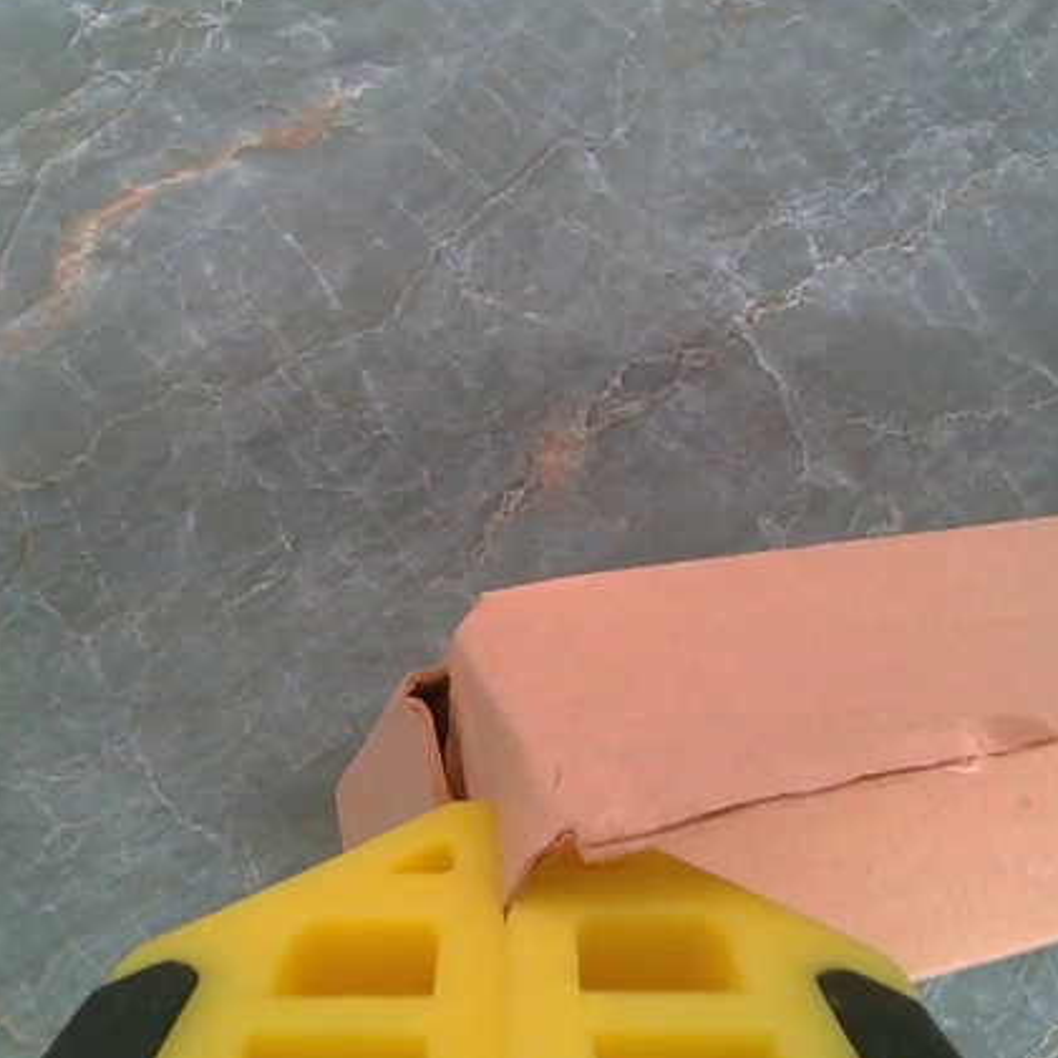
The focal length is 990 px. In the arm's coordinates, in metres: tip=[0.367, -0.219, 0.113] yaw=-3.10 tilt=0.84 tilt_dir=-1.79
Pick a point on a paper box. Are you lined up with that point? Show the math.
Paper box: pixel (971, 744)
Going straight down, the gripper lands at: (359, 860)
Error right in the picture ≈ 0.038 m
Error up in the picture ≈ 0.009 m
Picture right, in the arm's axes = (cos(yaw), sin(yaw)) = (cos(-3.10), sin(-3.10)) = (-0.999, -0.042)
Picture up, in the arm's axes = (-sin(yaw), cos(yaw)) = (0.042, -0.999)
Move = error right * picture right + error up * picture up = 0.038 * (-0.999, -0.042) + 0.009 * (0.042, -0.999) = (-0.038, -0.011) m
Target = tip + move = (0.367, -0.219) + (-0.038, -0.011) = (0.329, -0.230) m
Distance to move = sqrt((-0.038)^2 + (-0.011)^2) = 0.040 m
Lined up (within 0.02 m)? 0.040 >= 0.02, so no
